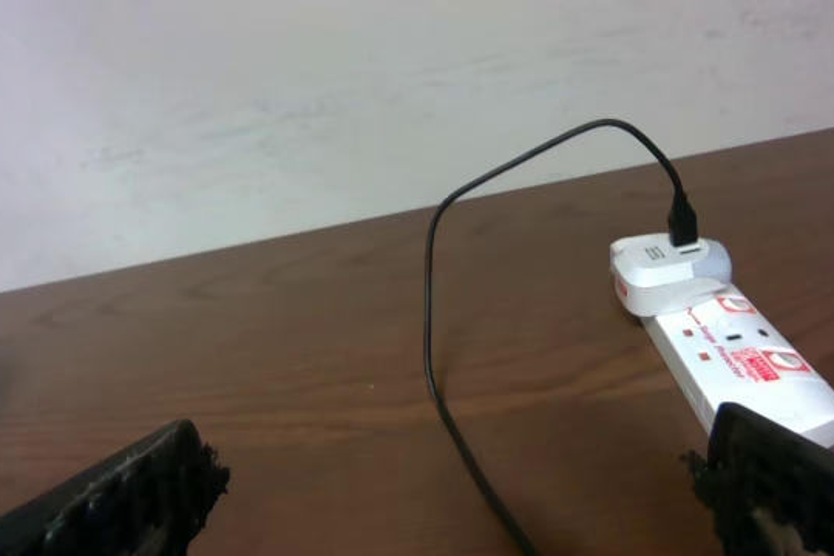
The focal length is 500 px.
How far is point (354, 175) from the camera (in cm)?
60.7
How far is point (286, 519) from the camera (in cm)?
28.5
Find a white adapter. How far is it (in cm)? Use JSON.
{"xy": [669, 277], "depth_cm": 31.6}
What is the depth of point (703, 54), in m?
0.536
